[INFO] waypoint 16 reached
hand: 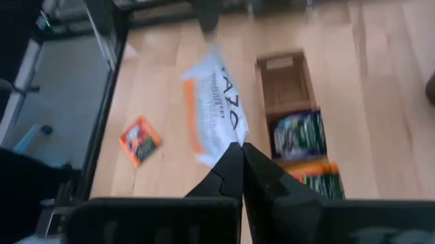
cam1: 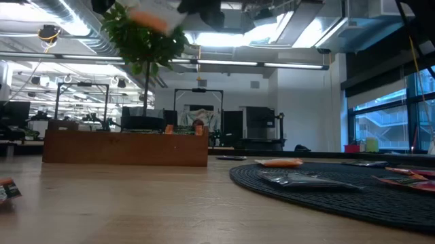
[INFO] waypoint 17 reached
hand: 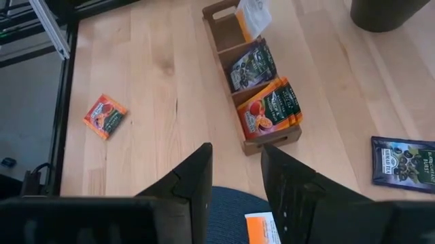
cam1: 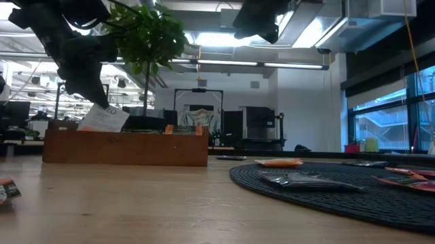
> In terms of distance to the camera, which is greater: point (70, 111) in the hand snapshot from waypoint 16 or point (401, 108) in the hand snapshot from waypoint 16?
Point (70, 111) in the hand snapshot from waypoint 16.
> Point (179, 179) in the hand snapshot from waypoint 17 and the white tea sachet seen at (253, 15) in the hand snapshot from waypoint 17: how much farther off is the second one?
24.9 cm.
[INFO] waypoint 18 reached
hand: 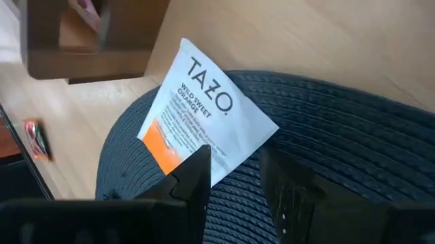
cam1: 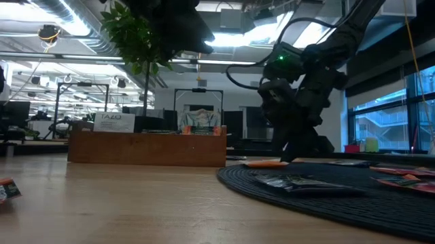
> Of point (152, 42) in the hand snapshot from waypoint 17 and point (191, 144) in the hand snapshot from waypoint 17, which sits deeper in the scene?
Point (152, 42) in the hand snapshot from waypoint 17.
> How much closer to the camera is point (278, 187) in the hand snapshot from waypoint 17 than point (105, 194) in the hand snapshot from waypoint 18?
13.1 cm.
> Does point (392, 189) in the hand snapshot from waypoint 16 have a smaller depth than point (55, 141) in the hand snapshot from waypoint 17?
Yes.
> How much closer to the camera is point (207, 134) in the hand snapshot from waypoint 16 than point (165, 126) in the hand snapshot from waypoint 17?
25.5 cm.
